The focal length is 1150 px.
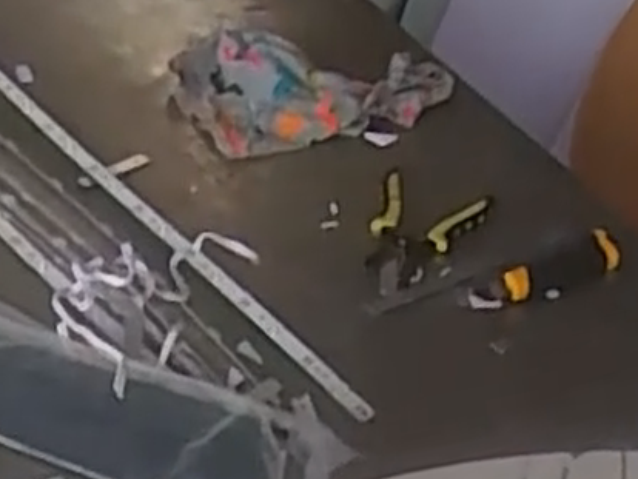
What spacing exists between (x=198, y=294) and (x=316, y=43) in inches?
21.47

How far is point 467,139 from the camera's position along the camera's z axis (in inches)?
44.84

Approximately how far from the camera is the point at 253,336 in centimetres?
90.4

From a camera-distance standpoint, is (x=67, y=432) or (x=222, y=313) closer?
(x=67, y=432)

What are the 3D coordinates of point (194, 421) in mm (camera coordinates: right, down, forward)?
(-83, 122, 784)

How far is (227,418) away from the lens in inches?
30.86

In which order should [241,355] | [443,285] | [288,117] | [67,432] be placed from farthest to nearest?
[288,117] > [443,285] > [241,355] > [67,432]

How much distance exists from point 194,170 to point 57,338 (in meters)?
0.296

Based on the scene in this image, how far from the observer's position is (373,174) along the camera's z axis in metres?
1.094

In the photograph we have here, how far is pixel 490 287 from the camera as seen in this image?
37.86 inches

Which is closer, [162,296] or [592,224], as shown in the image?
[162,296]

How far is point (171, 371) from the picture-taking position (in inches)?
33.09

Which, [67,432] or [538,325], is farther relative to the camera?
[538,325]

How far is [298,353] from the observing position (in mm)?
885

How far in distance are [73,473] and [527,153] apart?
0.559 meters

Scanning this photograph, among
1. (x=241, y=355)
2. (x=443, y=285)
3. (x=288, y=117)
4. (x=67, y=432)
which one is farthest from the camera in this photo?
(x=288, y=117)

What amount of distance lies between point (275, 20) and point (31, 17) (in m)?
0.312

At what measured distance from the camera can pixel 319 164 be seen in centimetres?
111.2

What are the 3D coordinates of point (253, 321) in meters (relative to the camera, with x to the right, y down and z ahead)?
(-0.051, 0.065, 0.921)

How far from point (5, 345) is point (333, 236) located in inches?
11.90

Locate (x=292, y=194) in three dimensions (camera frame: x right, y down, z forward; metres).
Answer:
(-0.025, -0.041, 1.074)

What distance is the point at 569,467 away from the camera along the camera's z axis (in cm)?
61.9

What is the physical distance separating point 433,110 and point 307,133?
0.138m
